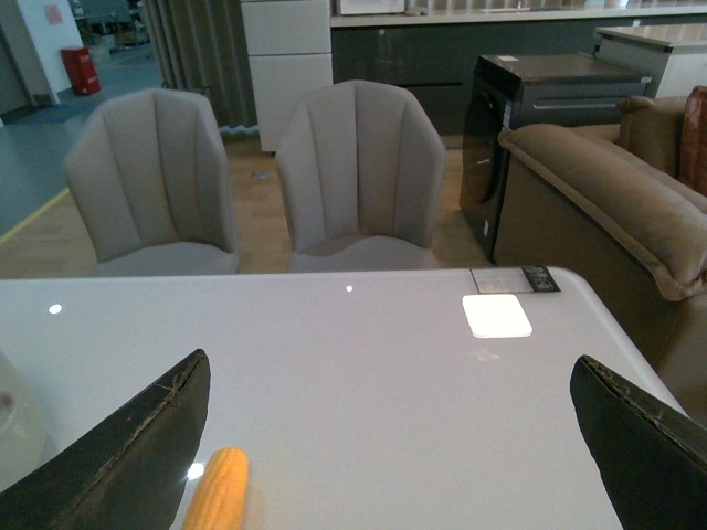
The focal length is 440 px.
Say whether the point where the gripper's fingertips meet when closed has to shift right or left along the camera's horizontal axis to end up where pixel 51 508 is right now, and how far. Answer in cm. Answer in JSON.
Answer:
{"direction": "left", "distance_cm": 4.8}

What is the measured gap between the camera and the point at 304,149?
1166 mm

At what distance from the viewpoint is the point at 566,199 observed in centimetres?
135.4

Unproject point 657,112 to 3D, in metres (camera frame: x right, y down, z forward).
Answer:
(0.993, -0.518, 1.423)

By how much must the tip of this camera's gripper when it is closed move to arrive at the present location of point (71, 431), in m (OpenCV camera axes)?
(-0.332, 0.162, 0.399)

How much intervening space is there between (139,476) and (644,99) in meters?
1.811

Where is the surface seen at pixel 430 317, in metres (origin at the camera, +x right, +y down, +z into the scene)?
(0.117, 0.073, 0.677)

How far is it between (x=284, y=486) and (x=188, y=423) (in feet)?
1.301

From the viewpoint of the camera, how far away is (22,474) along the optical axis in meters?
0.420

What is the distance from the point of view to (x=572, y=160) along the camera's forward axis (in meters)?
1.316

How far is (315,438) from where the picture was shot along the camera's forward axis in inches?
19.35

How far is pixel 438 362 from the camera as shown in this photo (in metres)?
0.598

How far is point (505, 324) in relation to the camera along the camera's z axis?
2.171ft

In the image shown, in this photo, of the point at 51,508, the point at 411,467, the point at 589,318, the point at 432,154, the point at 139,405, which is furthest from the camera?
the point at 432,154

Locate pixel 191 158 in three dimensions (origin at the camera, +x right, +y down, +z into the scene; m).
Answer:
(-0.454, -0.313, 1.226)

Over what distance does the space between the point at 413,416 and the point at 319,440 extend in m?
0.114

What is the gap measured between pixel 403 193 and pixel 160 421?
1192 millimetres

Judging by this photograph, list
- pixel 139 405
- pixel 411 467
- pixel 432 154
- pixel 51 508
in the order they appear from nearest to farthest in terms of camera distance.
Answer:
1. pixel 51 508
2. pixel 139 405
3. pixel 411 467
4. pixel 432 154

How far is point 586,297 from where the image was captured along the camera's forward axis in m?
0.716

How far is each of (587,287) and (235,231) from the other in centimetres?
99.5

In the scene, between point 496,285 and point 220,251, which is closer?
point 496,285

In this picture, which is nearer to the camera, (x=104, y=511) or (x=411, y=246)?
(x=104, y=511)

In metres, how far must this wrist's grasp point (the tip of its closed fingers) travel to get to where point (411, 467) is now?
0.412

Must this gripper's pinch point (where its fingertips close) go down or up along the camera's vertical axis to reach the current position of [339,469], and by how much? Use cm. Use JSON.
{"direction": "down", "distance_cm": 18.6}

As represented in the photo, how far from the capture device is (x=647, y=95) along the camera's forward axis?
1.686m

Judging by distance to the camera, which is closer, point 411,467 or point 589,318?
point 411,467

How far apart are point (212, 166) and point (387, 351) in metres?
0.840
